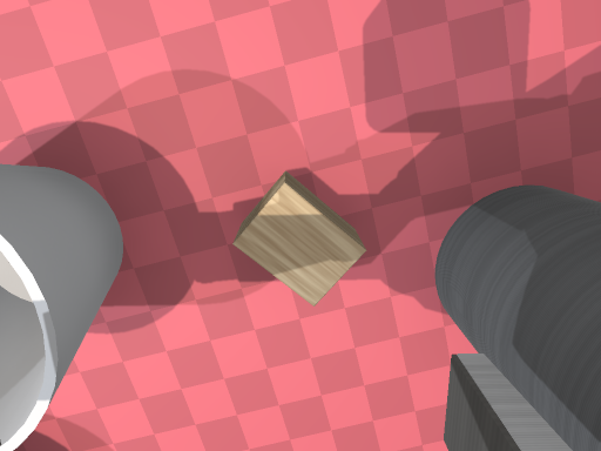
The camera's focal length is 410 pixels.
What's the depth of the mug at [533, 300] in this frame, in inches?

4.5

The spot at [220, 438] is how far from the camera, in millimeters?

205

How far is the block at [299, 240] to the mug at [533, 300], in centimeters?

7.4

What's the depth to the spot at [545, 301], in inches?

4.4

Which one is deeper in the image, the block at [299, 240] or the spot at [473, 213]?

spot at [473, 213]

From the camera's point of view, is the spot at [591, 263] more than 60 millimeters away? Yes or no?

Yes.

